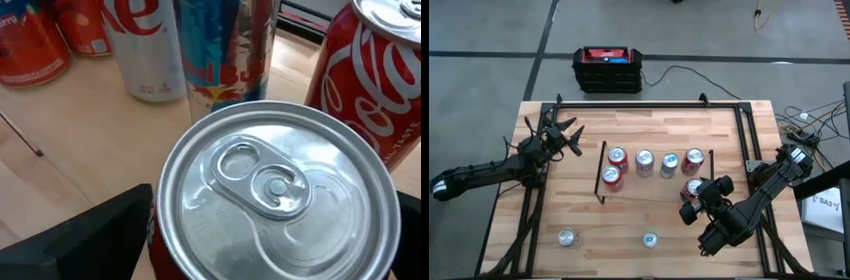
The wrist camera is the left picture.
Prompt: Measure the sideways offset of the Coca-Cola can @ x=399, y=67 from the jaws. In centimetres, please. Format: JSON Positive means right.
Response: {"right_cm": 4.9}

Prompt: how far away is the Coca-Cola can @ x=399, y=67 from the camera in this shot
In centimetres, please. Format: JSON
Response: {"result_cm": 10.7}

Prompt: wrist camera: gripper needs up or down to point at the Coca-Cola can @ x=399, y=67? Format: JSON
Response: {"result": "up"}

